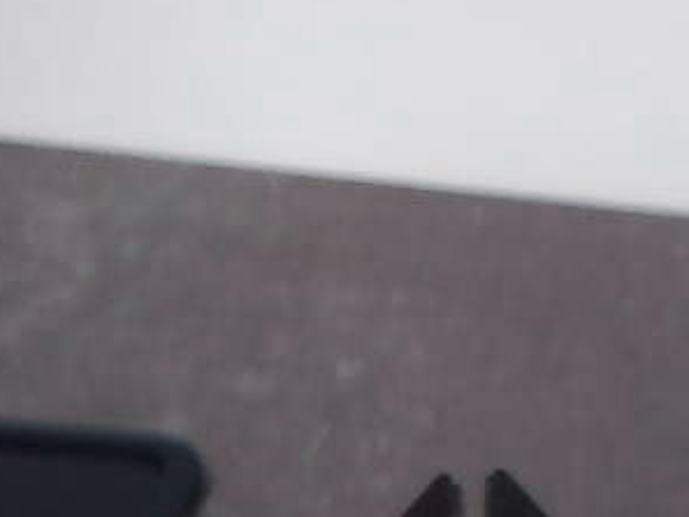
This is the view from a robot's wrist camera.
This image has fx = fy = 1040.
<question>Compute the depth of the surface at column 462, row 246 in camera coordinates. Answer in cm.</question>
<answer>63.4cm</answer>
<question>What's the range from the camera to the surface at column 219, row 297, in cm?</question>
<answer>54.9cm</answer>
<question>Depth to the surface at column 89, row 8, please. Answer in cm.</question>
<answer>71.8cm</answer>
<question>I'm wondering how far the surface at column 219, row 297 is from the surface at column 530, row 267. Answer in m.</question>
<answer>0.184m</answer>
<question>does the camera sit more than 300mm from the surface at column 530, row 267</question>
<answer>Yes</answer>
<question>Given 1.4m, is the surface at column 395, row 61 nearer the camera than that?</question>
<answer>Yes</answer>
